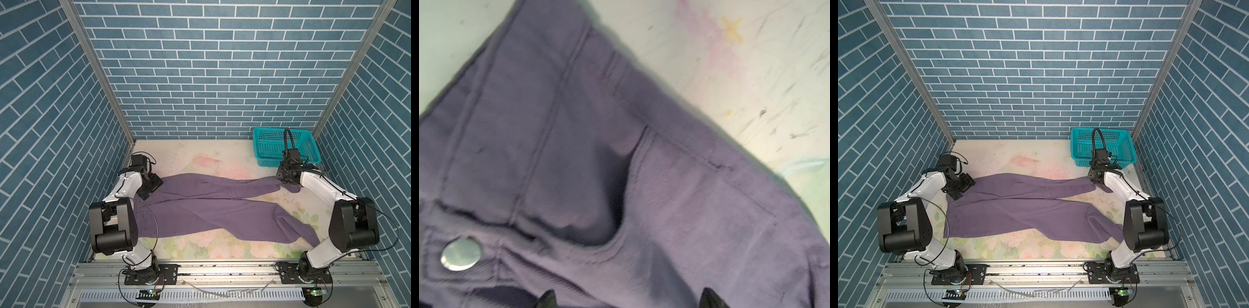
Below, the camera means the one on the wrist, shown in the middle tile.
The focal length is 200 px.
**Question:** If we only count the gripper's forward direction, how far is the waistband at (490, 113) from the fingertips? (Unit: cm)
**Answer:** 5.2 centimeters

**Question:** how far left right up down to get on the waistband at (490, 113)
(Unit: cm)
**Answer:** 7.5 centimeters left, 7.0 centimeters up

